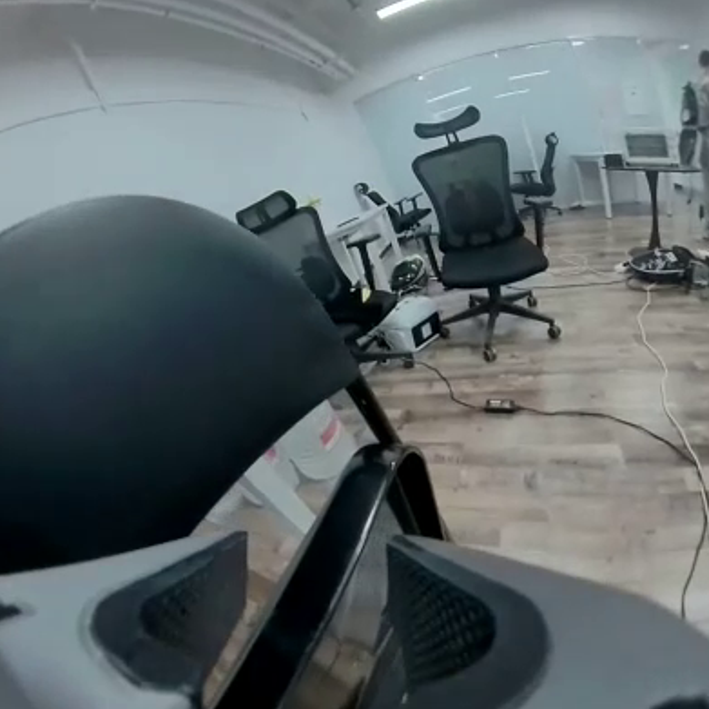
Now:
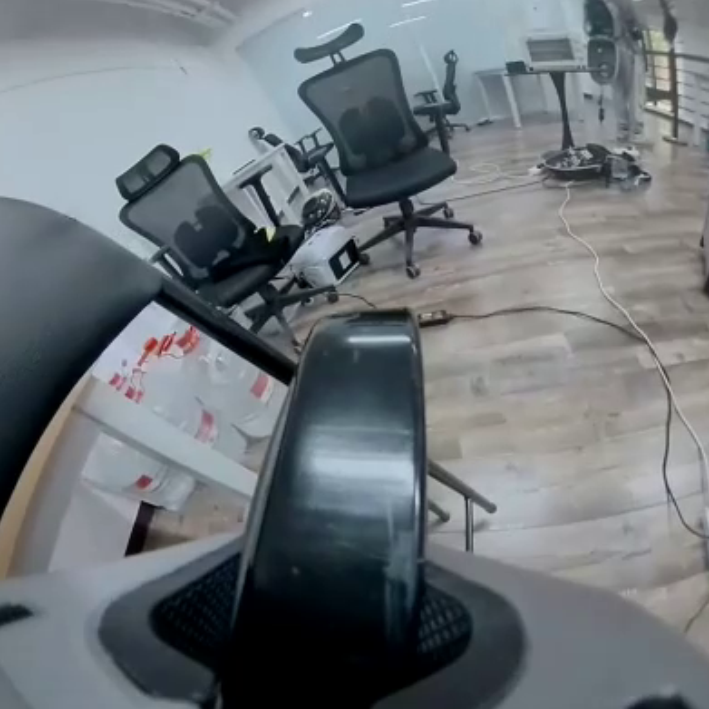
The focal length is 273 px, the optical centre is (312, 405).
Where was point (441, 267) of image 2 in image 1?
[517, 355]
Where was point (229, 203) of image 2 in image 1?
[331, 257]
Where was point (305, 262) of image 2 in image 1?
[389, 325]
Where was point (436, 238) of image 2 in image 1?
[516, 325]
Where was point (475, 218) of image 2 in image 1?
[556, 310]
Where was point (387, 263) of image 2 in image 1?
[465, 341]
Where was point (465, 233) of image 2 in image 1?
[544, 325]
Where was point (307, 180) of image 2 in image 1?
[400, 240]
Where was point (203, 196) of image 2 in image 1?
[309, 244]
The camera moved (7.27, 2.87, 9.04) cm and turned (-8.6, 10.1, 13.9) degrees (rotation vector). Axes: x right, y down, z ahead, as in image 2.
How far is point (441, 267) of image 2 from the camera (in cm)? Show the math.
Same point in image 1: (517, 355)
Lens distortion: too large to triangulate
Estimated depth ~ 119.9 cm
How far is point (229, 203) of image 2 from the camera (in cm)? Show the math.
Same point in image 1: (331, 257)
Lens distortion: too large to triangulate
Estimated depth ~ 124.5 cm
